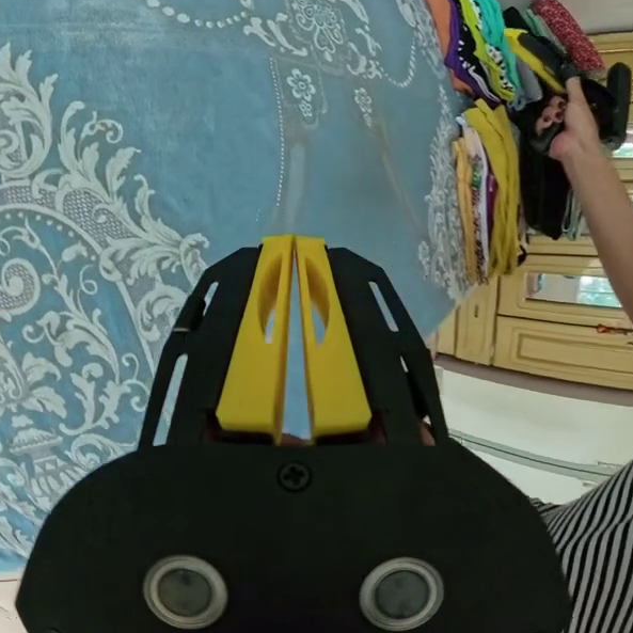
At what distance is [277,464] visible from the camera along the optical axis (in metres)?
0.056

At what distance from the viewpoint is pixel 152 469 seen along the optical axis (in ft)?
0.169

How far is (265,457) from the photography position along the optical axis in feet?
0.185

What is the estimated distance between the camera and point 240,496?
51 mm

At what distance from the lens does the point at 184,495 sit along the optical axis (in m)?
0.049

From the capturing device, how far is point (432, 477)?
0.055 metres

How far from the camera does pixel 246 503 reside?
0.164 ft
